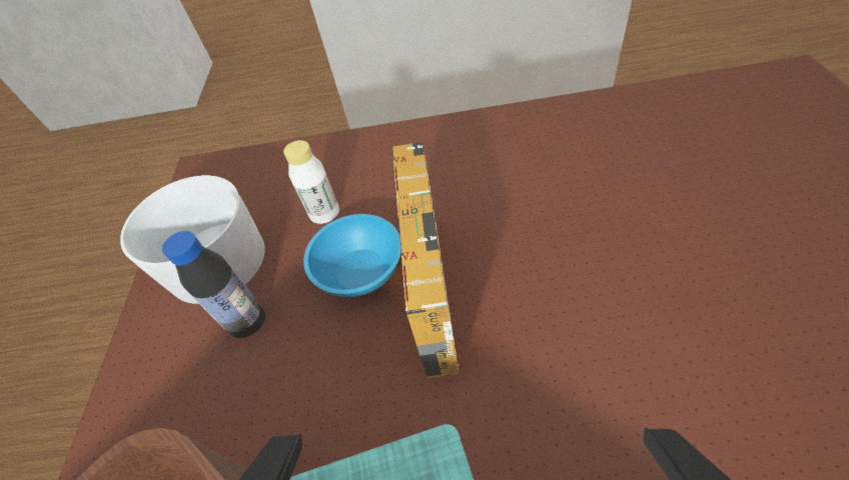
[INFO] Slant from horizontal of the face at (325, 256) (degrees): 51
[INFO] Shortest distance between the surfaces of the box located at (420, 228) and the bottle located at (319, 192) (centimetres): 10.6
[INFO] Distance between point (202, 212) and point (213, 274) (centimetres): 20.1
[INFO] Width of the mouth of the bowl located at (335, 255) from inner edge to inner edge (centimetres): 10.3
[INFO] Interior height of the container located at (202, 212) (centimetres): 8.1
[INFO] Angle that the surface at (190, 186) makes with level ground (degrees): 88
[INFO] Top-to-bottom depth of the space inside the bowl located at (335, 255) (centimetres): 3.5
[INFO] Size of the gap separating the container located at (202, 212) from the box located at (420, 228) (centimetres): 18.5
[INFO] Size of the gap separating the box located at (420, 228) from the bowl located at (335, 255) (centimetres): 1.0
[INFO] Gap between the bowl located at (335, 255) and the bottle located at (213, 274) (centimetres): 6.2
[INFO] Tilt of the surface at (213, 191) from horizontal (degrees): 87
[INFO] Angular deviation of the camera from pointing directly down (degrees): 39
